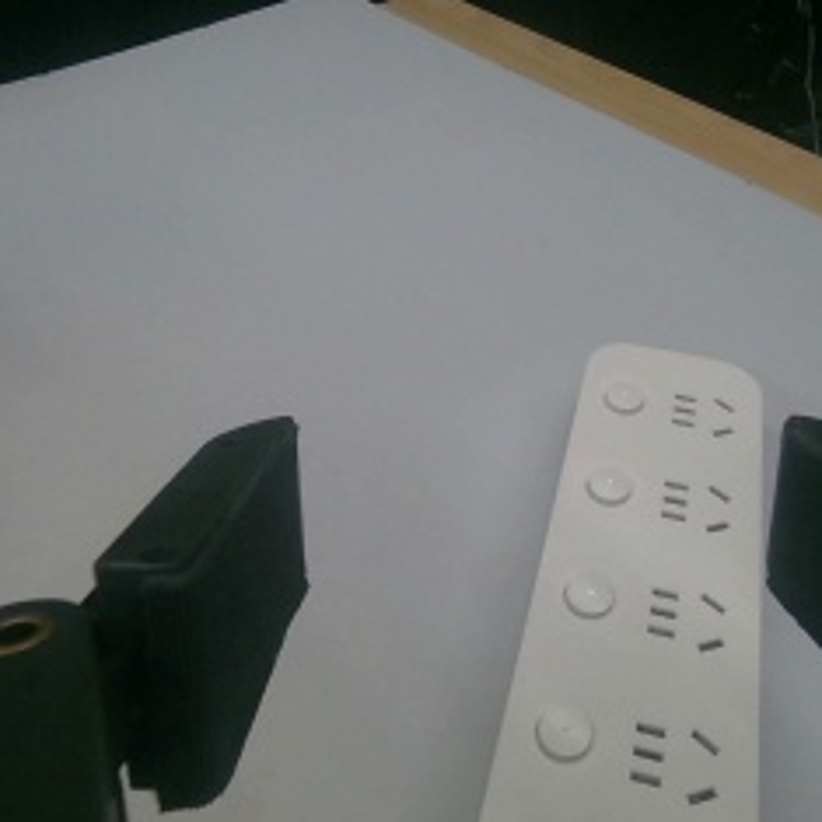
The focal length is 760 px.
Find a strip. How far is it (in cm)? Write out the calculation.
Pixel: (645, 596)
Edges: (532, 592), (759, 597)
Size in the image = sqrt((759 - 532)^2 + (597 - 592)^2) = 227 px
True size: about 6.6 cm
Distance = focal length * true size / size in the image = 760 * 6.6 / 227 = 22.1 cm
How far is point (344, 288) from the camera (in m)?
0.363
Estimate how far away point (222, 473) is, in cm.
8.5
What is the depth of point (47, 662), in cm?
6.0
